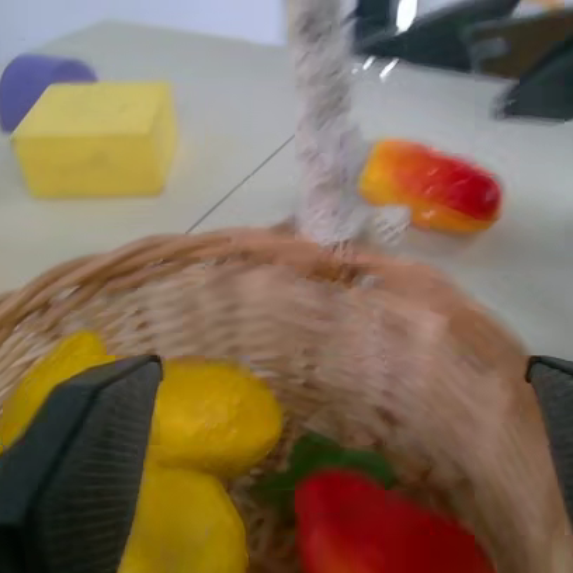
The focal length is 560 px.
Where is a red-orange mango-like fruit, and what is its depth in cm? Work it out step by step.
Location: (434, 183)
Edge pixels: (418, 226), (445, 153)
Span in pixels = sqrt((445 - 418)**2 + (226 - 153)**2) = 78 px
Actual span ~ 5.0 cm
Distance from the camera = focal length * actual span / span in pixels = 560 * 5.0 / 78 = 35.9 cm
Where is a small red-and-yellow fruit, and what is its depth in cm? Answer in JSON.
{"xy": [400, 565], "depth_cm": 14.1}
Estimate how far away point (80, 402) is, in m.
0.075
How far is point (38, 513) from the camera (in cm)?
6.0
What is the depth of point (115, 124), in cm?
40.6
